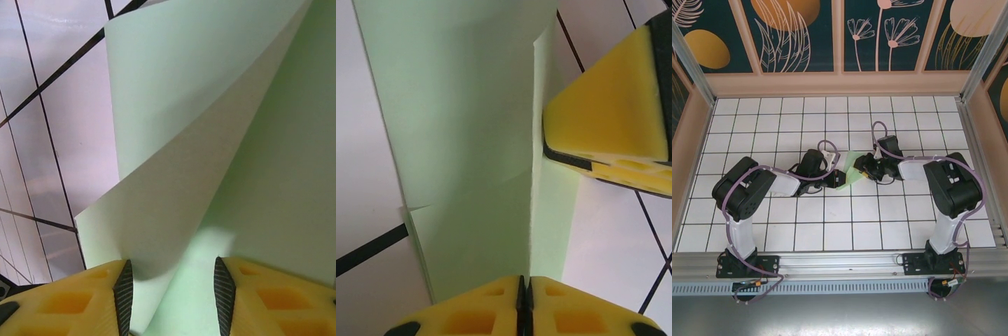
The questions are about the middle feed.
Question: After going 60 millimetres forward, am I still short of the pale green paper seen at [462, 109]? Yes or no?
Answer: No

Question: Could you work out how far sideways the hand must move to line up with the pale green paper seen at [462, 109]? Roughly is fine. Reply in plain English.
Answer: The left/right gap between the gripper fingers and the pale green paper seen at [462, 109] measures 1 inch left.

